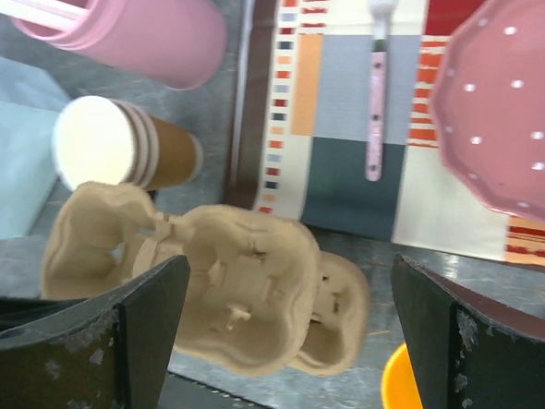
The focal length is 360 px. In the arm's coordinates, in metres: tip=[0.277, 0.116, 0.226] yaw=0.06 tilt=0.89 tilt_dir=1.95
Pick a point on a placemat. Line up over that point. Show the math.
Placemat: at (312, 183)
Spot straight below the gripper: (371, 224)
Error right in the image ≈ -0.059 m
Error up in the image ≈ 0.042 m
Image right, in the arm's axes = (cos(yaw), sin(yaw)) = (cos(0.06), sin(0.06)) = (0.998, 0.060)
Image up, in the arm's axes = (-sin(yaw), cos(yaw)) = (-0.060, 0.998)
Move = error right · image right + error up · image up = -0.059 · (0.998, 0.060) + 0.042 · (-0.060, 0.998) = (-0.061, 0.038) m
New position = tip + move = (0.277, 0.116) + (-0.061, 0.038) = (0.216, 0.154) m
Length of the move = √((-0.061)² + 0.038²) = 0.072 m
Lined up to begin with (within 0.02 m)? 0.072 ≥ 0.02, so no
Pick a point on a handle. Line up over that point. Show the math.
Handle: at (374, 149)
Spot straight below the gripper: (371, 224)
Error right in the image ≈ 0.003 m
Error up in the image ≈ 0.071 m
Image right, in the arm's axes = (cos(yaw), sin(yaw)) = (cos(0.06), sin(0.06)) = (0.998, 0.060)
Image up, in the arm's axes = (-sin(yaw), cos(yaw)) = (-0.060, 0.998)
Move = error right · image right + error up · image up = 0.003 · (0.998, 0.060) + 0.071 · (-0.060, 0.998) = (-0.001, 0.071) m
New position = tip + move = (0.277, 0.116) + (-0.001, 0.071) = (0.276, 0.187) m
Length of the move = √((-0.001)² + 0.071²) = 0.071 m
Lined up to begin with (within 0.02 m)? 0.071 ≥ 0.02, so no
